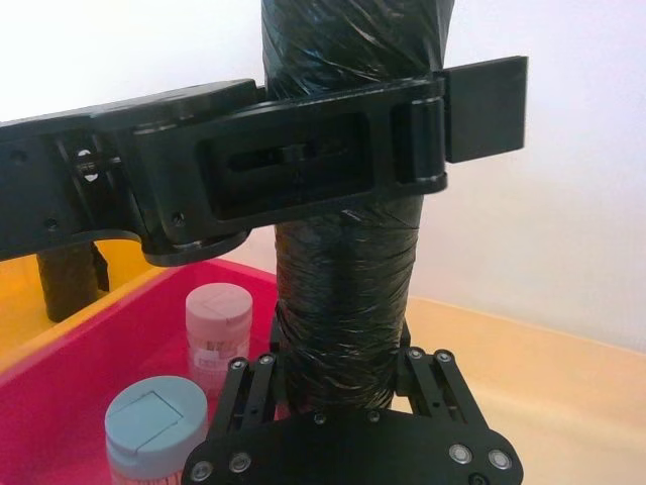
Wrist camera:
1. I need to know: is the point at (315, 192) nearer the camera than the point at (302, 444) is? True or false?
True
2. How far away does the point at (301, 433) sit from the point where this was shot, in millimetres?
Estimated at 108 mm.
3. Would the point at (599, 296) be more than 200 mm from the camera in this shot? True or false?
True
4. Give me the depth of the point at (407, 125). I need it in millimetres.
The point at (407, 125) sits about 80 mm away.
